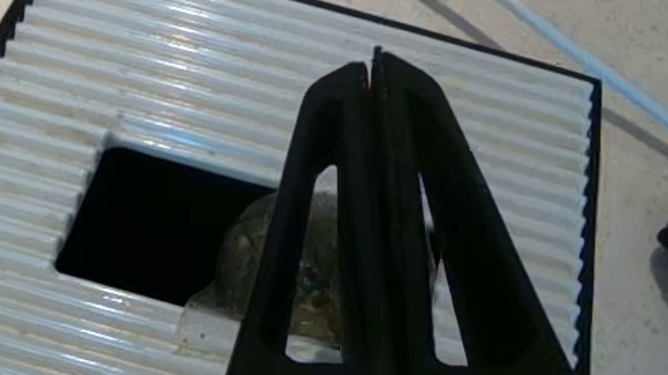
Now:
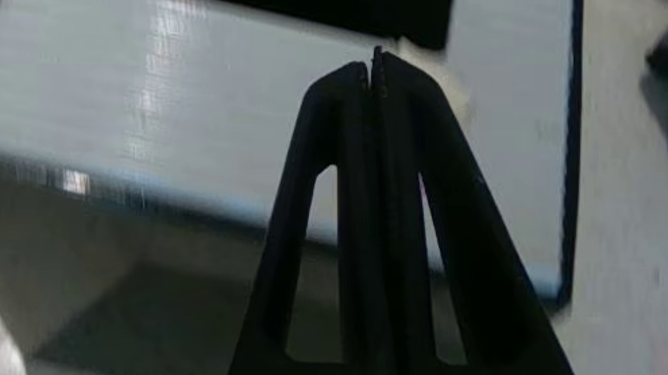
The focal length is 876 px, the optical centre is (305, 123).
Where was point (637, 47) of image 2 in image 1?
[650, 219]
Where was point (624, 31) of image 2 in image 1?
[636, 199]
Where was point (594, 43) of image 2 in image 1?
[602, 213]
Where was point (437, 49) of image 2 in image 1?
hidden
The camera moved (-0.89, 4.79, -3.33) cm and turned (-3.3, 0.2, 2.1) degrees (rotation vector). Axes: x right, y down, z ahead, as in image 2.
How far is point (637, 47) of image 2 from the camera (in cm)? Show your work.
Same point in image 1: (650, 219)
Lens distortion: small
Corrected for the turn = (650, 219) rotated by (3.3, -0.2, -2.1) degrees = (647, 156)
Disparity in y = 156 - 47 = 109 px
Pixels from centre = 156 - 123 = 33 px
Depth = (focal length × move down - pixels from centre × move ahead) / disparity = (876 × 4.79 - 33 × (-3.33)) / 109 = (4196.04 - (-109.89)) / 109 = 4305.93 / 109 = 39.5 cm
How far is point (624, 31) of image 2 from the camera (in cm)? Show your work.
Same point in image 1: (636, 199)
Lens distortion: small
Corrected for the turn = (636, 199) rotated by (3.3, -0.2, -2.1) degrees = (633, 136)
Disparity in y = 136 - 31 = 105 px
Pixels from centre = 136 - 123 = 13 px
Depth = (focal length × move down - pixels from centre × move ahead) / disparity = (876 × 4.79 - 13 × (-3.33)) / 105 = (4196.04 - (-43.29)) / 105 = 4239.33 / 105 = 40.4 cm
